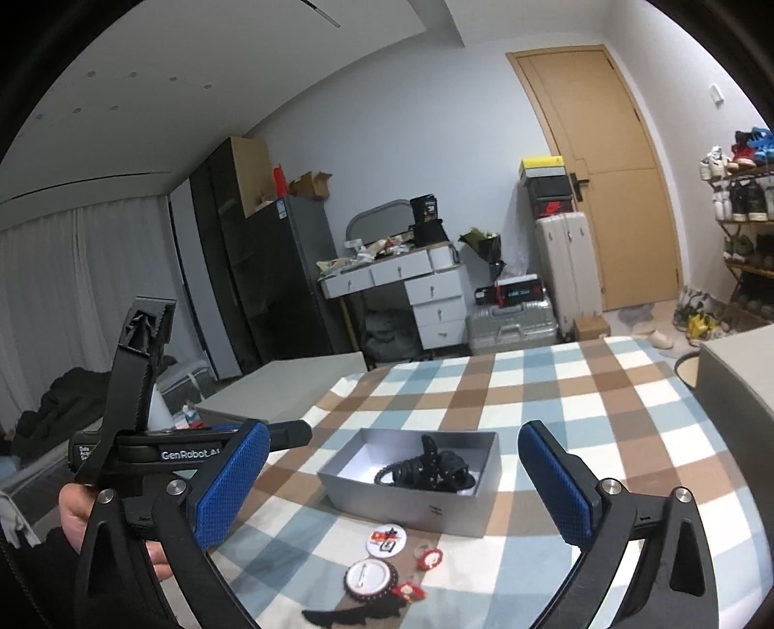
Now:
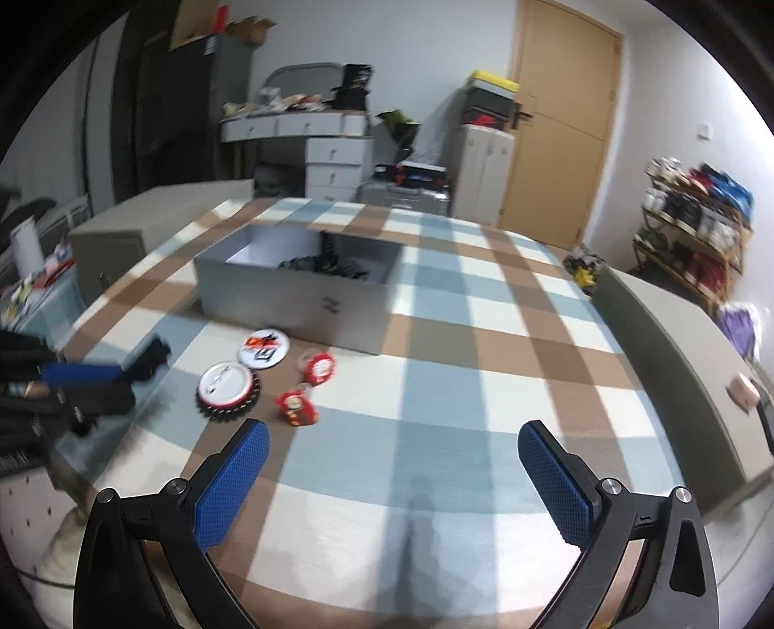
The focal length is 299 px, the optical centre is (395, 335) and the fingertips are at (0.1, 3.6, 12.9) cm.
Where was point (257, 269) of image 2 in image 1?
[372, 486]
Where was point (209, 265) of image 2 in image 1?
[332, 478]
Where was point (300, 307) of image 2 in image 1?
[412, 509]
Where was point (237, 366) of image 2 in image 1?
[374, 562]
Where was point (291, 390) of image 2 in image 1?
[408, 577]
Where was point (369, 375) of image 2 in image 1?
[472, 559]
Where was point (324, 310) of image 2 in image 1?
[432, 513]
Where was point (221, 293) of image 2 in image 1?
[346, 496]
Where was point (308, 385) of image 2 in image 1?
[421, 572]
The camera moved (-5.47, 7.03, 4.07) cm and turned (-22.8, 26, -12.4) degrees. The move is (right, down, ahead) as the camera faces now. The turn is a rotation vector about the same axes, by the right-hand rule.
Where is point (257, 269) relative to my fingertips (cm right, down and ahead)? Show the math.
Same point in image 1: (372, 486)
Lens distortion: too large to triangulate
Depth by eye ≈ 21.1 cm
Right of the camera ≈ -10.7 cm
Down from the camera ≈ -5.1 cm
Offset = (right, down, depth) - fingertips = (-10.7, -5.1, 21.1) - (0.1, 3.6, 12.9) = (-10.8, -8.7, 8.2) cm
Would the fingertips close on that exact spot? no
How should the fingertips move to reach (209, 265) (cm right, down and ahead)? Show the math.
Same point in image 1: (332, 478)
Lens distortion: too large to triangulate
Depth by eye ≈ 21.5 cm
Right of the camera ≈ -15.9 cm
Down from the camera ≈ -6.0 cm
Offset = (right, down, depth) - fingertips = (-15.9, -6.0, 21.5) - (0.1, 3.6, 12.9) = (-16.0, -9.6, 8.6) cm
Would the fingertips close on that exact spot? no
